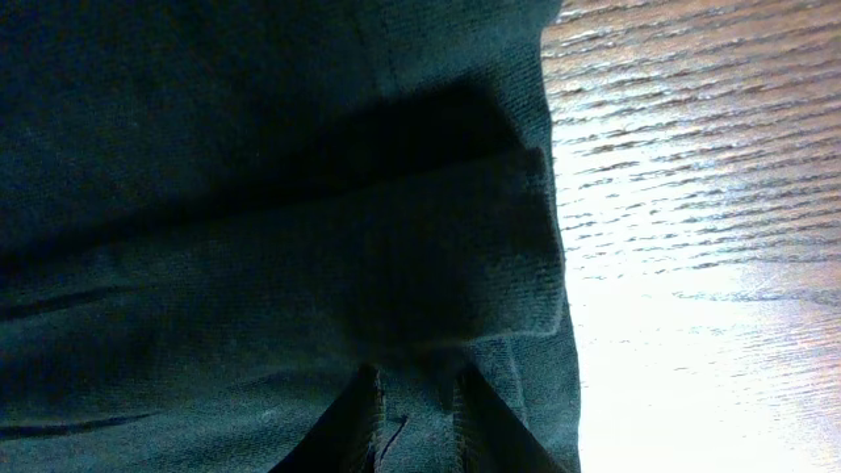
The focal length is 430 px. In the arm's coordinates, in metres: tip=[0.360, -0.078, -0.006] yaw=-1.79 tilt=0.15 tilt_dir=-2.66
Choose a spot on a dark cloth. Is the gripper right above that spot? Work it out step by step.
Dark cloth: pixel (279, 224)
Where the gripper would land: (415, 385)
Error right in the picture ~ -0.024 m
Error up in the picture ~ 0.043 m
Picture right, in the arm's axes = (cos(yaw), sin(yaw)) = (cos(-1.79), sin(-1.79)) = (-0.217, -0.976)
Picture up, in the arm's axes = (-sin(yaw), cos(yaw)) = (0.976, -0.217)
Move = error right * picture right + error up * picture up = -0.024 * (-0.217, -0.976) + 0.043 * (0.976, -0.217) = (0.047, 0.014) m
Goal = tip + move = (0.360, -0.078) + (0.047, 0.014) = (0.407, -0.064) m
Length of the move = sqrt(0.047**2 + 0.014**2) = 0.049 m
Lined up (within 0.02 m)? 0.049 >= 0.02, so no
